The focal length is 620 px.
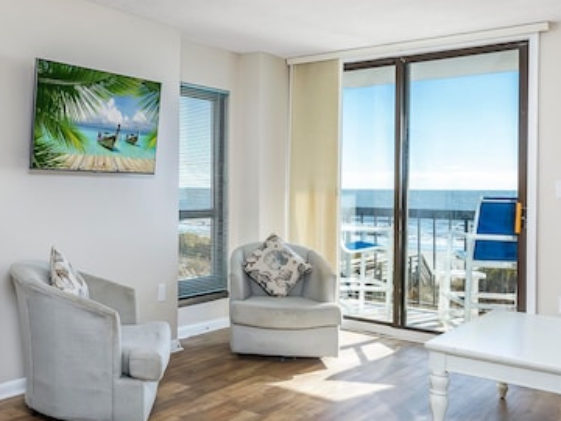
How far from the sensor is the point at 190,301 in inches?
201

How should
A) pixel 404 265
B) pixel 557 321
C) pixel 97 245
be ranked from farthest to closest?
pixel 404 265
pixel 97 245
pixel 557 321

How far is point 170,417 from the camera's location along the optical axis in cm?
329

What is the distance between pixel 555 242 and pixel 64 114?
132 inches

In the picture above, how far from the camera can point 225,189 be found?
544cm

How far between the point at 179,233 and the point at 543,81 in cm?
301

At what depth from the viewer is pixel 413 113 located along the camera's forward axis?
499cm

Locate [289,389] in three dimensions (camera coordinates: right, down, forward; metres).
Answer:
(0.05, 1.09, 3.73)

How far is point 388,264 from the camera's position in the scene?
5.18 metres

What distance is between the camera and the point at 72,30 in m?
4.01

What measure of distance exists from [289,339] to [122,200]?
1497mm

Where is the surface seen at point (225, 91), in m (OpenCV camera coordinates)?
(-0.47, -1.03, 5.42)

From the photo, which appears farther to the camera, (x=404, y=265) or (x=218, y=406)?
(x=404, y=265)

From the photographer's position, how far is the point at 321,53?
5399mm

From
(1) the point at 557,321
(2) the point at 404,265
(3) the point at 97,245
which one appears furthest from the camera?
(2) the point at 404,265

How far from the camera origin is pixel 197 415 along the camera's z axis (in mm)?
3312

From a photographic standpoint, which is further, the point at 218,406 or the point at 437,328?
the point at 437,328

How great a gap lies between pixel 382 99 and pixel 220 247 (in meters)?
1.89

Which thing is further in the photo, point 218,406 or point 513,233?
point 513,233

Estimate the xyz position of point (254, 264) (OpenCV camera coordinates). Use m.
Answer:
(-0.19, 0.41, 4.66)

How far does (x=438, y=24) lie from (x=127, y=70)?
2200mm

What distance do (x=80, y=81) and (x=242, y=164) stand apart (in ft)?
6.22

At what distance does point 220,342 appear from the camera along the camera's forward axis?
488 centimetres
